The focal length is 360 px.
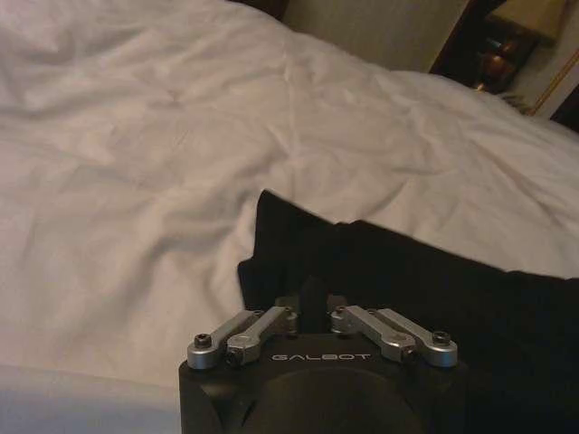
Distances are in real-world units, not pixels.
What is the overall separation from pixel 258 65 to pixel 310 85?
133mm

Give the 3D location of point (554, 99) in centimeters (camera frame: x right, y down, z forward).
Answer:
(155.1, -72.6, 209.0)

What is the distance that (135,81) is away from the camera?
48.5 cm

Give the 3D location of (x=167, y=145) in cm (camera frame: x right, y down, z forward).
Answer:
(-13.5, -8.4, 38.9)

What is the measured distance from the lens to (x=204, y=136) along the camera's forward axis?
0.430 m

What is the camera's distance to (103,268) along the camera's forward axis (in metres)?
0.249

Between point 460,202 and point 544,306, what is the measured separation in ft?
0.844

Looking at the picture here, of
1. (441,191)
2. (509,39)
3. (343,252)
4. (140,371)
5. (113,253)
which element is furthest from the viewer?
(509,39)

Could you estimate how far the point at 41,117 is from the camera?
356 mm

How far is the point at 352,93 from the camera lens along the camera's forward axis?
903 mm

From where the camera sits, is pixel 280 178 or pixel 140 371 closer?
pixel 140 371

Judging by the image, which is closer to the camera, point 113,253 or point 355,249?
point 113,253

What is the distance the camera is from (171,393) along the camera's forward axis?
20.8 cm

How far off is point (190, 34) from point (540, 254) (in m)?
0.791

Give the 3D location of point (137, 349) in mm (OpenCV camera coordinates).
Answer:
(-95, 80, 221)

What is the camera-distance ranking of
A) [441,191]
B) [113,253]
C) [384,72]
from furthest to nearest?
[384,72], [441,191], [113,253]

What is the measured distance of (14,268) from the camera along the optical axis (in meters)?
0.224

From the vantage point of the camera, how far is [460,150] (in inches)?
33.65

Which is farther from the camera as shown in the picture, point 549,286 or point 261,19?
point 261,19

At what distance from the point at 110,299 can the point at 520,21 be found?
2633 mm

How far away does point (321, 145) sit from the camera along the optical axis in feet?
1.799

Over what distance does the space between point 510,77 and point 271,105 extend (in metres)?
2.447

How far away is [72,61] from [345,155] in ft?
1.322
